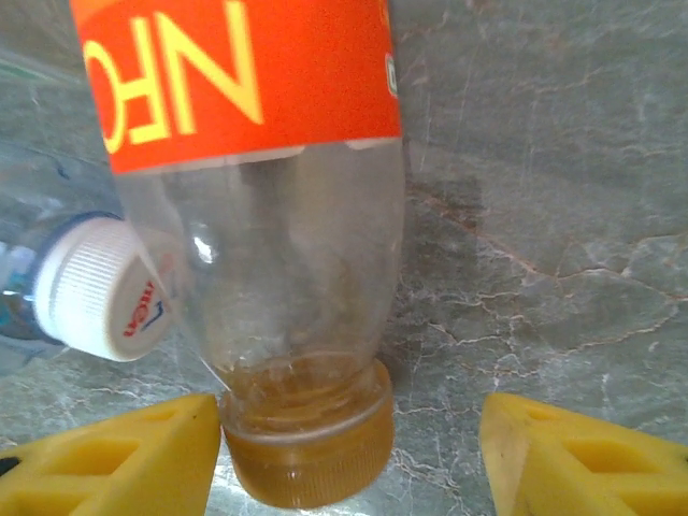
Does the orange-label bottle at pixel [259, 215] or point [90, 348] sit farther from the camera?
point [90, 348]
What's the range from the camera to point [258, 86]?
2.4 in
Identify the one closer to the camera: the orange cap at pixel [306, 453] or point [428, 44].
the orange cap at pixel [306, 453]
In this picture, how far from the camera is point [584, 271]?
4.3 in
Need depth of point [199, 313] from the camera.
3.1 in
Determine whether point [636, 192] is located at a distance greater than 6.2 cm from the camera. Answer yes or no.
yes
